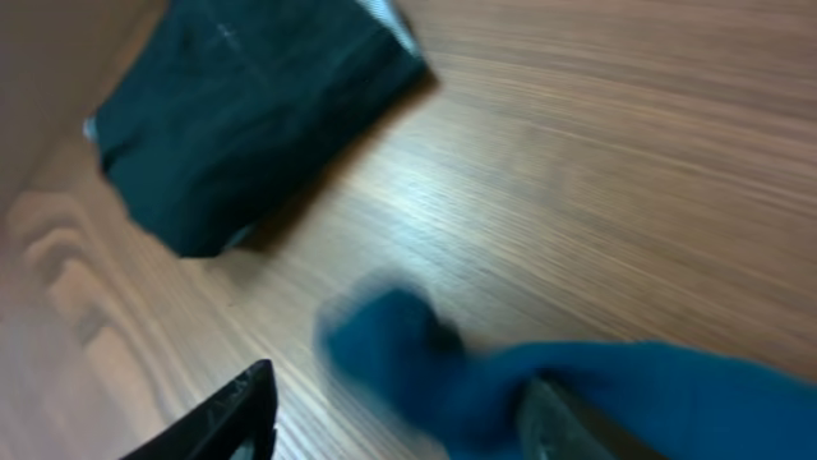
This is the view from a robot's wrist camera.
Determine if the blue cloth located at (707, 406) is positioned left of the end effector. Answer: No
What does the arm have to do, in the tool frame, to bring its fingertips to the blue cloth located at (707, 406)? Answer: Right 14.2 cm, then down 8.5 cm, then forward 7.0 cm
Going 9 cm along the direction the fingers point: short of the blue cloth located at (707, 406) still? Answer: No
